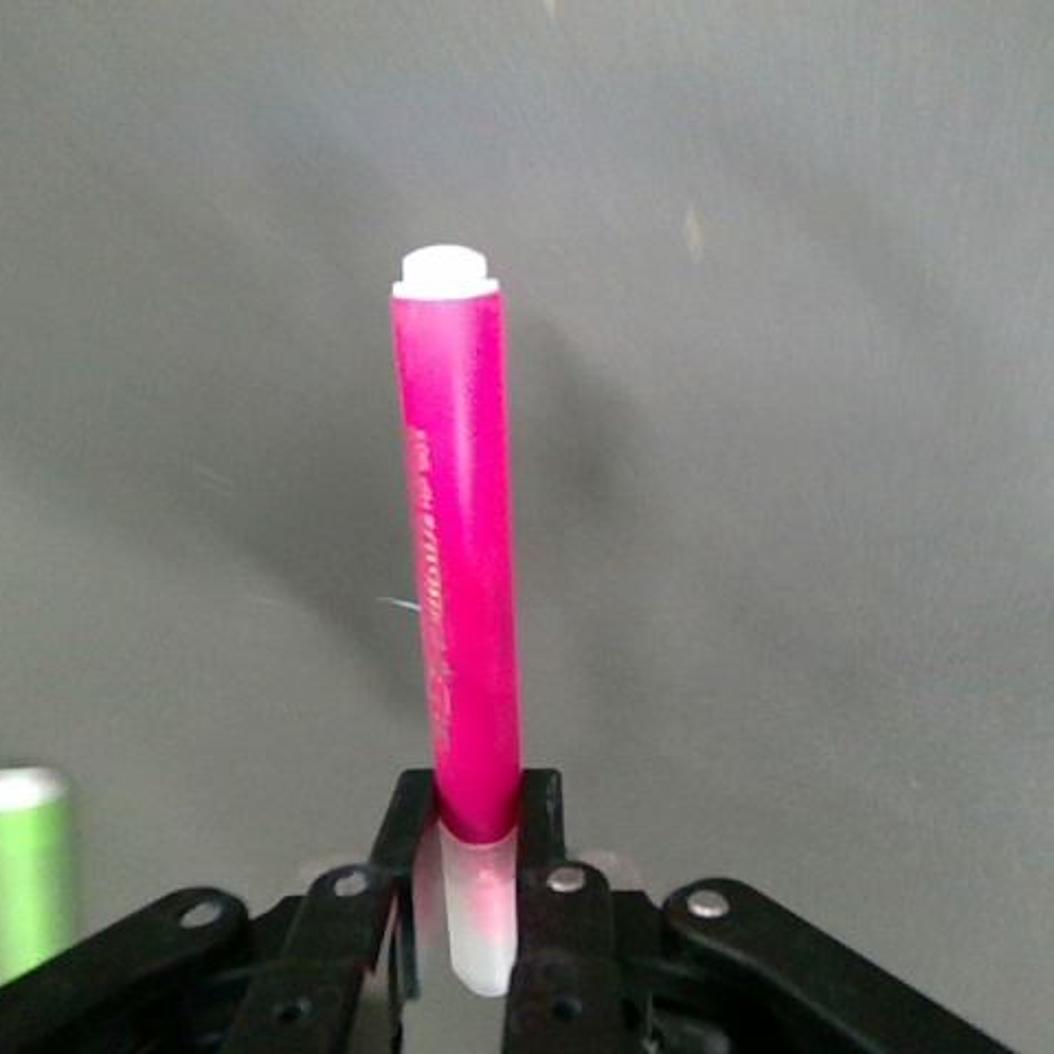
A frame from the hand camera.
Does the pink marker measure wider than 3 centimeters across? (Y/N) N
